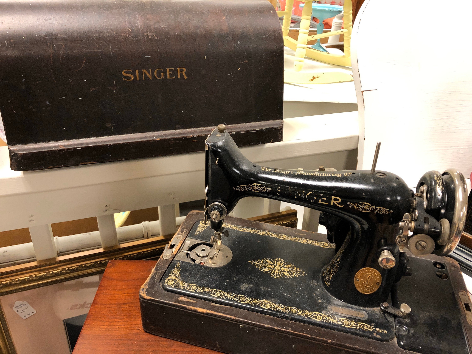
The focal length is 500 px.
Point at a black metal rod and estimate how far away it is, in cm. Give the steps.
Location: (375, 157)
Opposite edges: (372, 174), (379, 141)
Size in pixels = √((379 − 372)² + (174 − 141)²) = 34 px
True size ≈ 4.6 cm
Distance = focal length × true size ÷ size in pixels = 500 × 4.6 ÷ 34 = 67.6 cm
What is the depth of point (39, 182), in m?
0.830
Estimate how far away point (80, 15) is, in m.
0.761
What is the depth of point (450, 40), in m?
0.874
